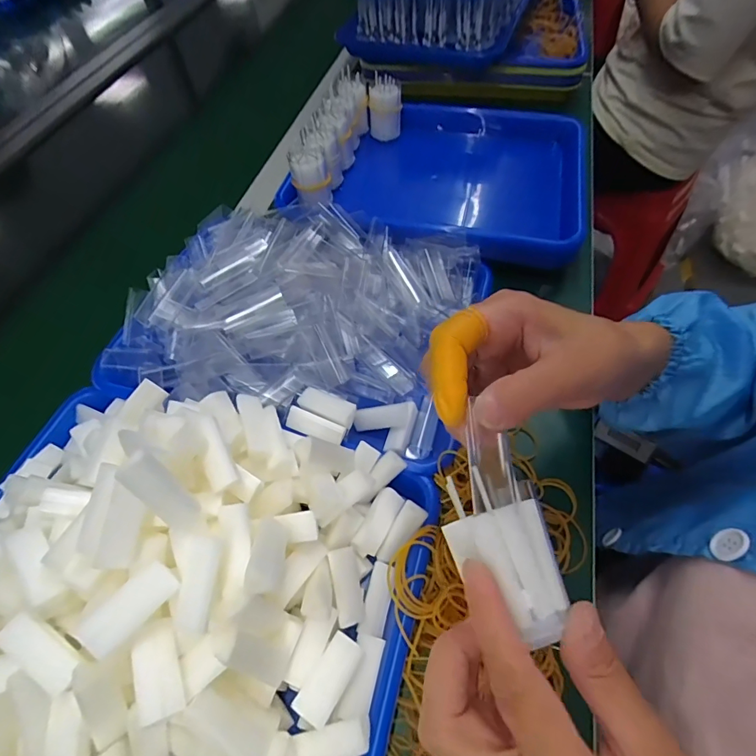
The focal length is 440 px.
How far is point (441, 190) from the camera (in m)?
0.50
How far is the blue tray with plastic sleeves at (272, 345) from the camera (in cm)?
40.8
